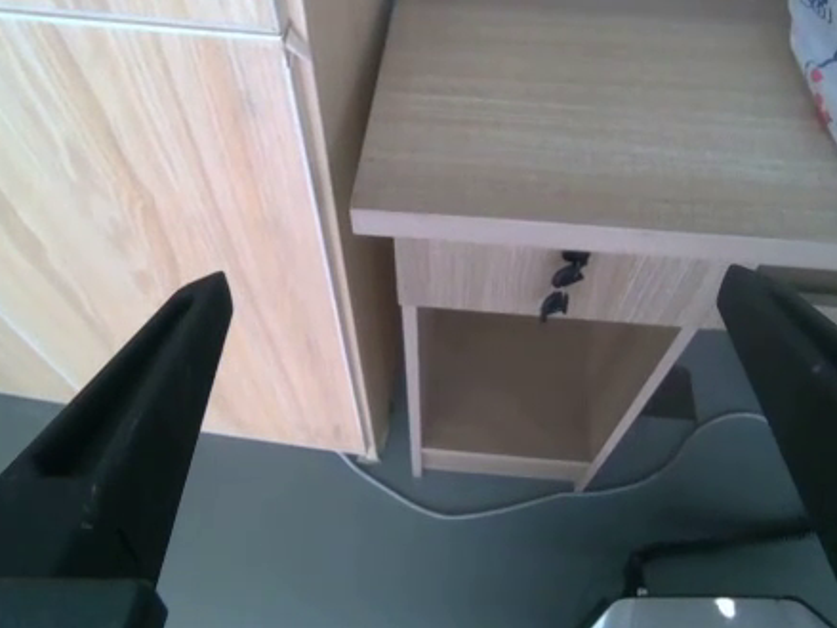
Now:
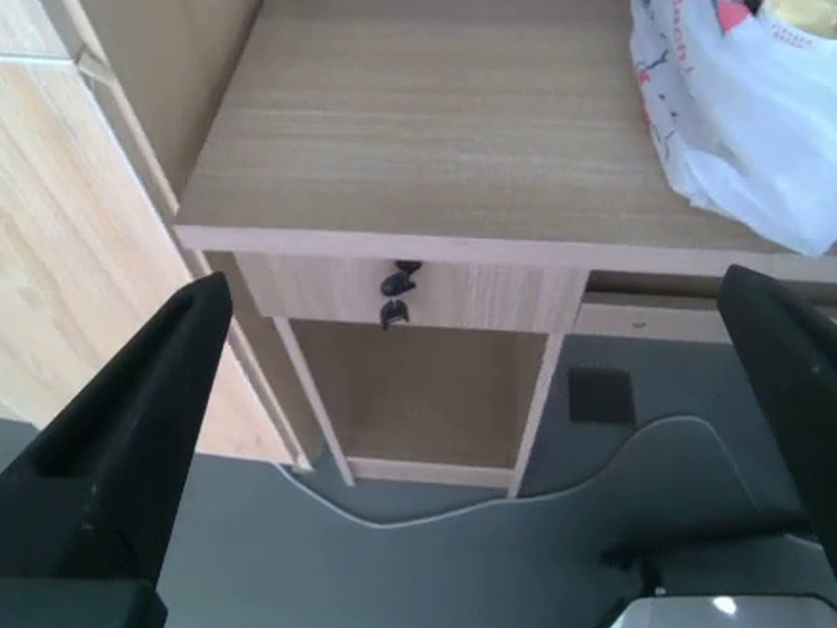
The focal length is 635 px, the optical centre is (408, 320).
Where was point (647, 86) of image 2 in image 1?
[823, 85]
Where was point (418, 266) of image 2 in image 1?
[586, 257]
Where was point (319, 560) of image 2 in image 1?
[389, 550]
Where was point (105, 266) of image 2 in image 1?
[238, 250]
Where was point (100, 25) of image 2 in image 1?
[305, 1]
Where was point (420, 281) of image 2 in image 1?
[586, 273]
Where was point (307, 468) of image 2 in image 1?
[373, 459]
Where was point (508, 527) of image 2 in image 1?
[576, 521]
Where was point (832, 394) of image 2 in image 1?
on the gripper
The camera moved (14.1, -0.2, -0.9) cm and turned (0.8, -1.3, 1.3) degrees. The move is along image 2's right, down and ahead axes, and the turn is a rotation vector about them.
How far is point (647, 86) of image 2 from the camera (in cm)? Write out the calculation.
Match in image 1: (823, 85)
Lens distortion: small
Corrected for the turn = (823, 85) rotated by (-0.8, 1.3, -1.3) degrees = (836, 82)
Parallax in x = 836 - 647 = 189 px
Pixels from centre = 836 - 408 = 428 px
Depth = (focal length * move right - pixels from centre * move ahead) / parallax = (635 * 14.1 - 428 * (-0.9)) / 189 = (8953.5 - (-385.2)) / 189 = 9338.7 / 189 = 49.4 cm
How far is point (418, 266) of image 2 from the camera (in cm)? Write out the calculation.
Match in image 1: (586, 257)
Lens distortion: small
Corrected for the turn = (586, 257) rotated by (-0.8, 1.3, -1.3) degrees = (600, 261)
Parallax in x = 600 - 418 = 182 px
Pixels from centre = 600 - 408 = 192 px
Depth = (focal length * move right - pixels from centre * move ahead) / parallax = (635 * 14.1 - 192 * (-0.9)) / 182 = (8953.5 - (-172.8)) / 182 = 9126.3 / 182 = 50.1 cm
